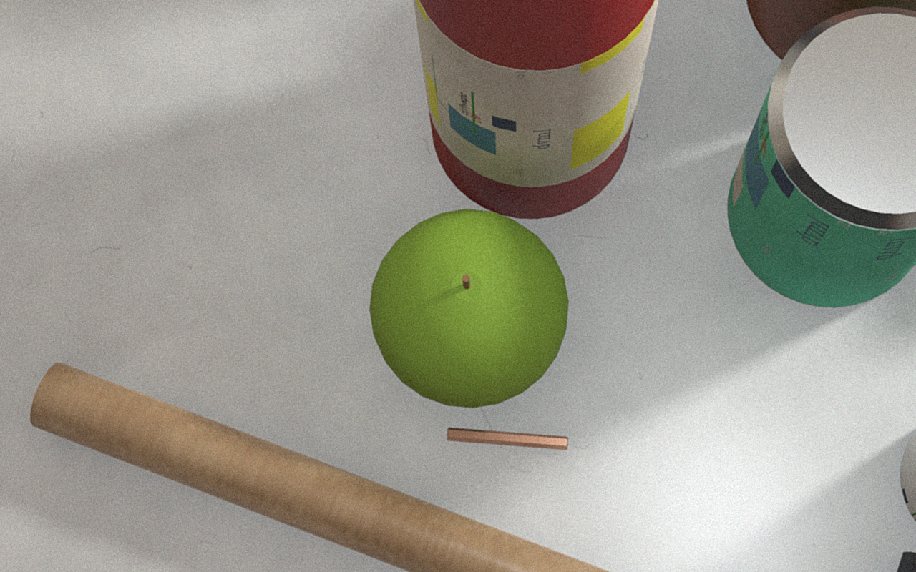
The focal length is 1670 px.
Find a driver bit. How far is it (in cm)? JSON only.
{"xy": [507, 438], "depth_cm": 60.5}
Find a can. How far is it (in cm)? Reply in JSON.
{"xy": [834, 164], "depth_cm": 51.6}
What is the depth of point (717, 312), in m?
0.618
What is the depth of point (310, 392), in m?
0.615
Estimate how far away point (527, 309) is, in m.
0.560
